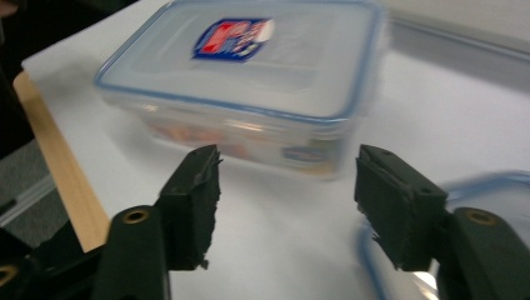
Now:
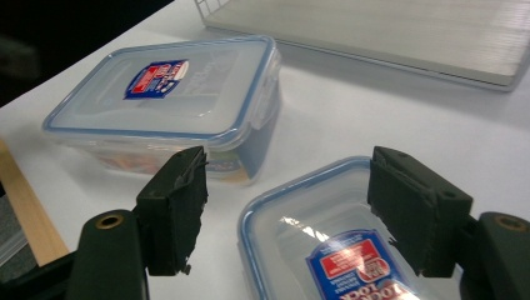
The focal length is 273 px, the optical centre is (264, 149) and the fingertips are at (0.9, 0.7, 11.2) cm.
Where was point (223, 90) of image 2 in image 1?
[321, 63]
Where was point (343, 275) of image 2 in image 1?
out of view
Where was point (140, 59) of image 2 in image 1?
[208, 12]
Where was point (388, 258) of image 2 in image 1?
out of view
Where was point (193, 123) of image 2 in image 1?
[284, 100]
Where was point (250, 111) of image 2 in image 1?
[362, 96]
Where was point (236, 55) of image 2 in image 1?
[334, 19]
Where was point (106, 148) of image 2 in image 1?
[167, 116]
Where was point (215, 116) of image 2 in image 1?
[314, 96]
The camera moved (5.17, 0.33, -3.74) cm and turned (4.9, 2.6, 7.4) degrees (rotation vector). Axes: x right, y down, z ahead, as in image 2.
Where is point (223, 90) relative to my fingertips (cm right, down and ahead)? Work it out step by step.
Match in image 1: (321, 63)
Lens distortion: small
Corrected for the turn = (321, 63) rotated by (-4.9, -2.6, -7.4) degrees = (297, 83)
Parallax in x = 297 − 223 = 74 px
Pixels from centre = 297 − 264 = 33 px
Depth = (focal length × move right − pixels from centre × move ahead) / parallax = (273 × 5.17 − 33 × (-3.74)) / 74 = (1411.41 − (-123.42)) / 74 = 1534.83 / 74 = 20.7 cm
Right of the camera = (x − centre x) × depth / focal length = (223 − 264) × 20.7 / 273 = -3.1 cm
Down from the camera = (y − centre y) × depth / focal length = (90 − 149) × 20.7 / 273 = -4.5 cm
From the fingertips = (right, down, depth) − fingertips = (-3.1, -4.5, 20.7) − (0.9, 0.7, 11.2) = (-4.0, -5.2, 9.5) cm
Between the fingers? no
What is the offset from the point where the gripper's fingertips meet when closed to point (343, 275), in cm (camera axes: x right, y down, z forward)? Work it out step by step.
Match in image 1: out of view, so can't triangulate
Depth ≈ 12.1 cm
Right of the camera = (x − centre x) × depth / focal length = (343 − 264) × 12.1 / 273 = 3.5 cm
Down from the camera = (y − centre y) × depth / focal length = (275 − 149) × 12.1 / 273 = 5.6 cm
From the fingertips = (right, down, depth) − fingertips = (3.5, 5.6, 12.1) − (0.9, 0.7, 11.2) = (2.6, 4.9, 0.9) cm
Between the fingers? no
